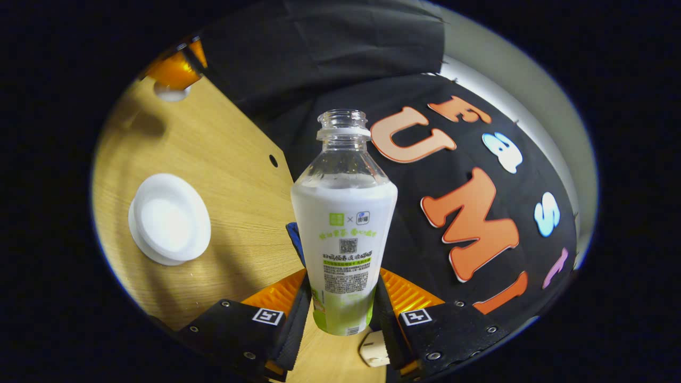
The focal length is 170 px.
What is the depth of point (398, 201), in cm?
53.7
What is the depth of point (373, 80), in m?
0.74
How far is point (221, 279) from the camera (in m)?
0.17
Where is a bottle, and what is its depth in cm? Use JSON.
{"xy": [343, 192], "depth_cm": 7.5}
